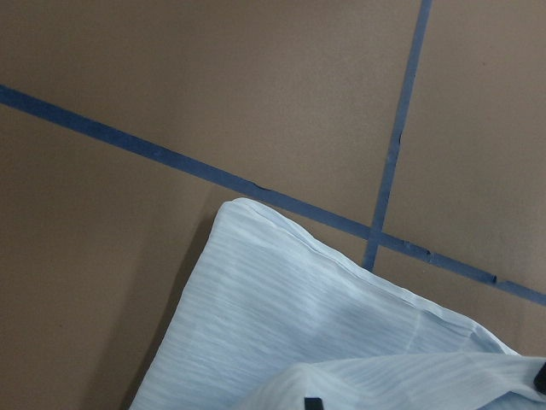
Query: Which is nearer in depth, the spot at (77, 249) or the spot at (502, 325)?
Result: spot at (77, 249)
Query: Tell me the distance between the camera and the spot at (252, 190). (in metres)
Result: 0.268
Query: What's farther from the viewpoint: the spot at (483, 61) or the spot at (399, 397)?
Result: spot at (483, 61)
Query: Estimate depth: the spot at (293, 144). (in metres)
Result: 0.281
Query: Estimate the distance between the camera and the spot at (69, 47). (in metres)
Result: 0.235
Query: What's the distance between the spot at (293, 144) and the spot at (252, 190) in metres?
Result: 0.045
